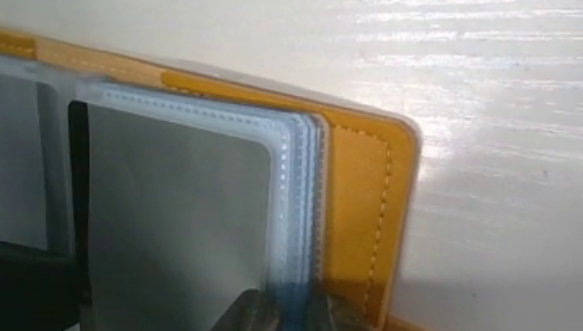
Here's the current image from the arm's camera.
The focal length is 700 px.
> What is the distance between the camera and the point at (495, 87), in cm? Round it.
approx. 13 cm
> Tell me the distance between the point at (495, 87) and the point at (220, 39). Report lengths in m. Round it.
approx. 0.06 m
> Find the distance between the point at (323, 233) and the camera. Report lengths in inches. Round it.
approx. 6 in
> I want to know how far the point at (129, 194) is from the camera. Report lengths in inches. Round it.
approx. 7 in
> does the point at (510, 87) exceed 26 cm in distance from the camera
no
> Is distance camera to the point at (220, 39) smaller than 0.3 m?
yes
